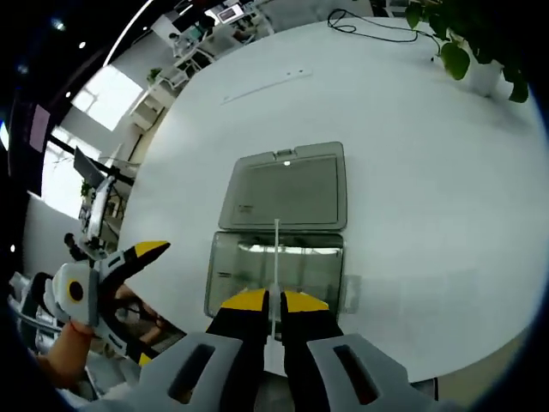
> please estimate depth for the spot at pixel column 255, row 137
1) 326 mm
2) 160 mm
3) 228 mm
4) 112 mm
1
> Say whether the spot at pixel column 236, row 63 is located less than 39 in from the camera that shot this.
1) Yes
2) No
1
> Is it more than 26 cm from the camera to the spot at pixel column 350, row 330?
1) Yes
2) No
2
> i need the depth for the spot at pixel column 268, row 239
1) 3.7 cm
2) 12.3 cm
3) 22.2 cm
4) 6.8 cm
3
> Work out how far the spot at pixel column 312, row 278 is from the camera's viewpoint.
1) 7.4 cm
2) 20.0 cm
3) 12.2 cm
2
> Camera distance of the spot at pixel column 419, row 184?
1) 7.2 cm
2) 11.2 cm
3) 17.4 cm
3
